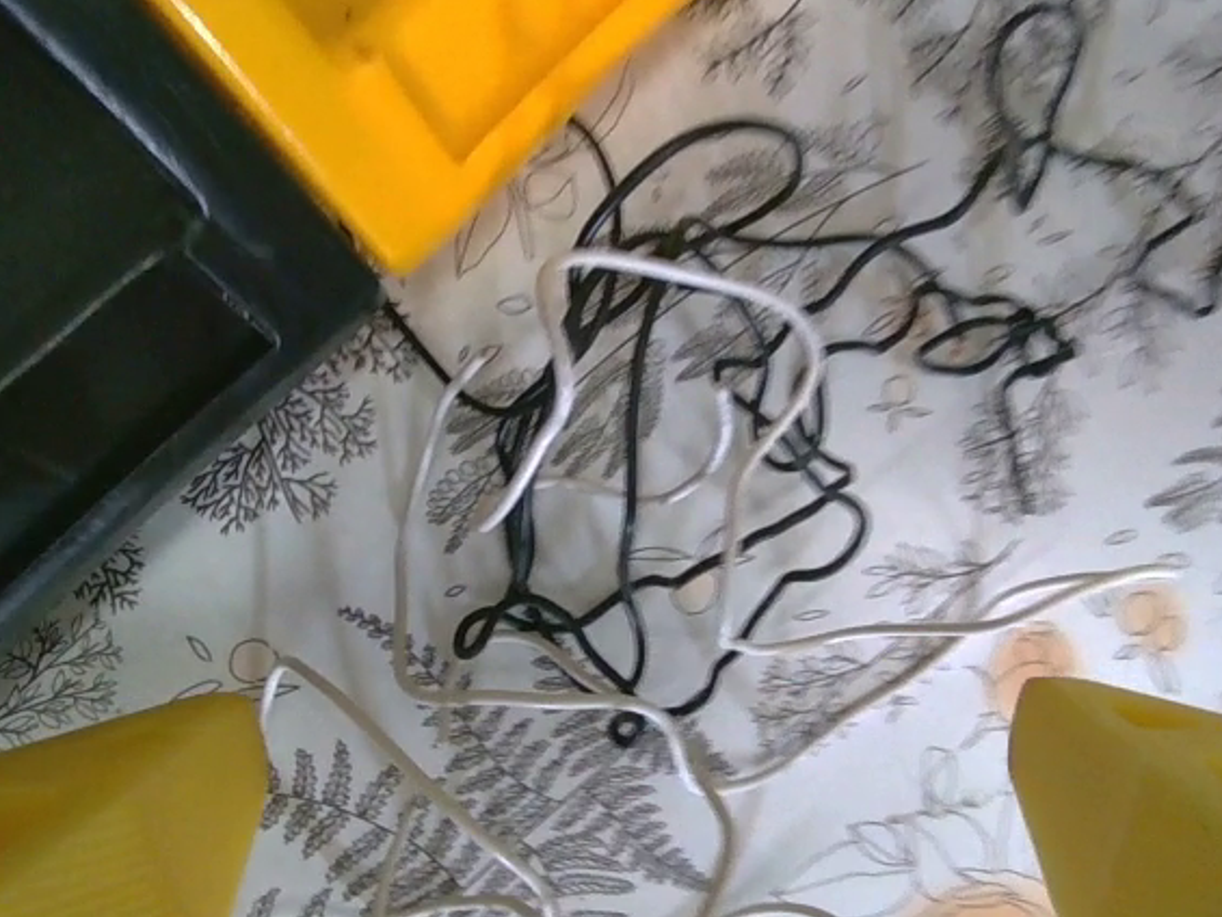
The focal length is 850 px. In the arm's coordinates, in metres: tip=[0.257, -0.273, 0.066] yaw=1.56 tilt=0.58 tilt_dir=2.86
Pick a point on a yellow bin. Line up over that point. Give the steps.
Yellow bin: at (405, 42)
Spot straight below the gripper: (582, 657)
Gap right in the picture ≈ -0.025 m
Gap up in the picture ≈ 0.081 m
Picture right, in the arm's axes = (cos(yaw), sin(yaw)) = (cos(1.56), sin(1.56)) = (0.011, 1.000)
Picture up, in the arm's axes = (-sin(yaw), cos(yaw)) = (-1.000, 0.011)
Move = gap right × picture right + gap up × picture up = -0.025 × (0.011, 1.000) + 0.081 × (-1.000, 0.011) = (-0.081, -0.024) m
New position = tip + move = (0.257, -0.273) + (-0.081, -0.024) = (0.176, -0.297) m
Length of the move = √((-0.081)² + (-0.024)²) = 0.084 m
Lined up before moving (within 0.02 m)? 0.084 ≥ 0.02, so no
